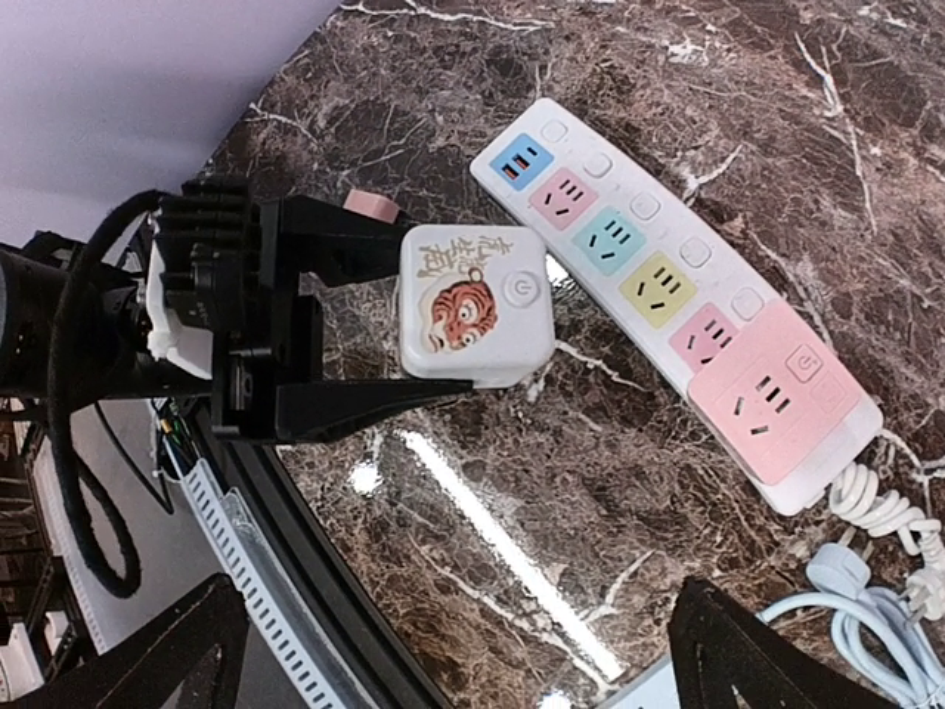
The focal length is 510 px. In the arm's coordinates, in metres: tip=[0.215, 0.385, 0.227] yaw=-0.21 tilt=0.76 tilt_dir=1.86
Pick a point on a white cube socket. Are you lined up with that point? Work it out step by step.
White cube socket: at (477, 321)
Spot straight below the gripper: (610, 509)
Error right in the image ≈ -0.025 m
Error up in the image ≈ 0.080 m
Image right, in the arm's axes = (cos(yaw), sin(yaw)) = (cos(-0.21), sin(-0.21)) = (0.978, -0.208)
Image up, in the arm's axes = (-sin(yaw), cos(yaw)) = (0.208, 0.978)
Move = error right · image right + error up · image up = -0.025 · (0.978, -0.208) + 0.080 · (0.208, 0.978) = (-0.008, 0.083) m
Target = tip + move = (0.215, 0.385) + (-0.008, 0.083) = (0.207, 0.468) m
Length of the move = √((-0.008)² + 0.083²) = 0.083 m
Lined up (within 0.02 m)? 0.083 ≥ 0.02, so no
